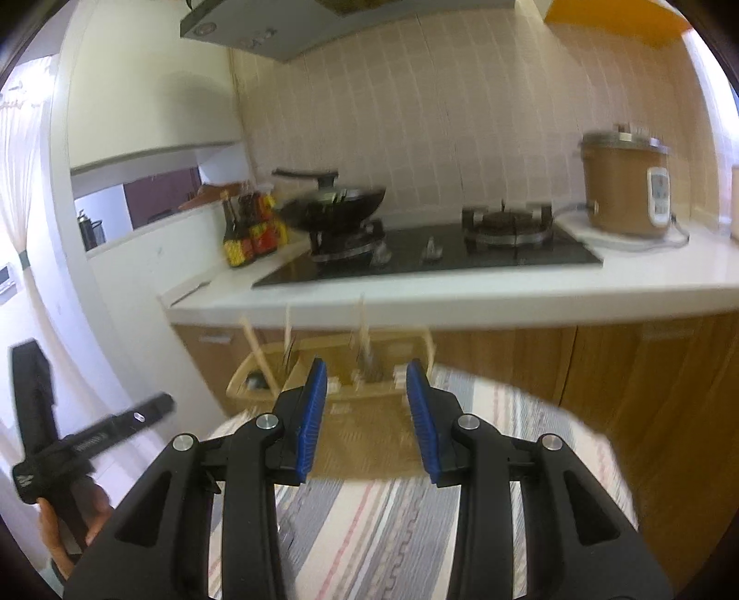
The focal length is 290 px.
Q1. Quick sanity check: point 394,479 more than 20 cm out from the camera? Return a boolean.
A1. True

Q2. How much depth separates point 123,303 from point 158,205?
A2. 78.0 cm.

Q3. what is distance of point 254,82 to the camera
A3. 85.9 cm.

Q4. Depth reading at point 385,301?
A4. 41.9 cm.

Q5. Distance of point 261,445 from the lens?
A5. 6.7 cm.

Q6. Can you tell if point 251,326 is more than 90 cm away from the camera? Return a boolean.
A6. False

